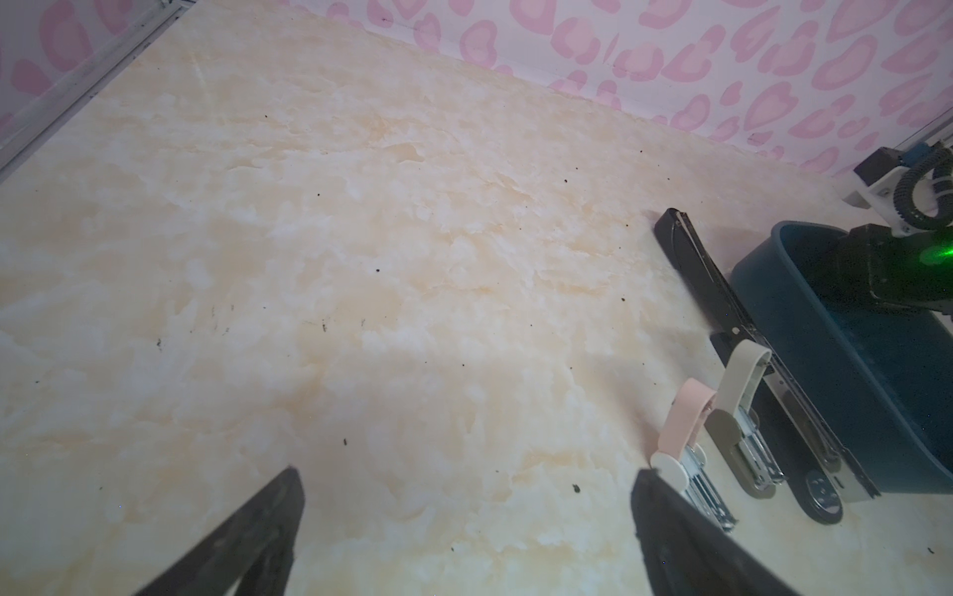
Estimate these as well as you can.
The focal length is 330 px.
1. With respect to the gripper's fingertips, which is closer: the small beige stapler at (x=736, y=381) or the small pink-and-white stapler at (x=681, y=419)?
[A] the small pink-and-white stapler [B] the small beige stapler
A
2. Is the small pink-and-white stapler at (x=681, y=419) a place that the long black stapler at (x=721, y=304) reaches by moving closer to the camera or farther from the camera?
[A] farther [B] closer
B
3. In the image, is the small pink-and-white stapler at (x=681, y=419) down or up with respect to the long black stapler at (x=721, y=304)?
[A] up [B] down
B
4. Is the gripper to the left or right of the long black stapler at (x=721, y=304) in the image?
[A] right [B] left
B
